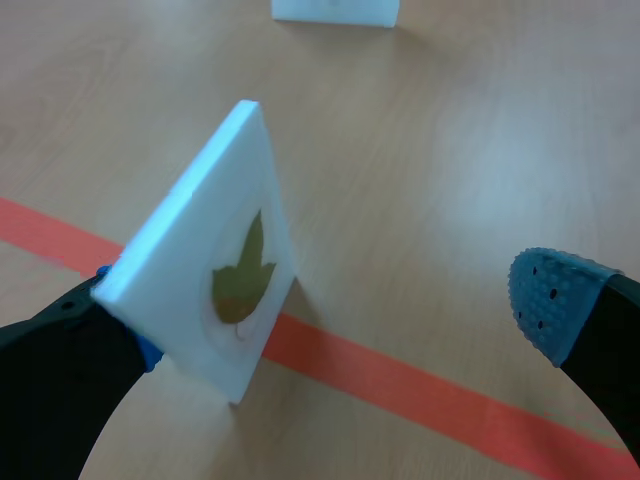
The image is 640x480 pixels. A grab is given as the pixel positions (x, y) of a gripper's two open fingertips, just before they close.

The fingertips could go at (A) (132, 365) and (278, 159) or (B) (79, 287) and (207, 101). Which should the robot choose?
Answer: A

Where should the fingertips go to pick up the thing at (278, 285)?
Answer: [[163, 390], [276, 153]]

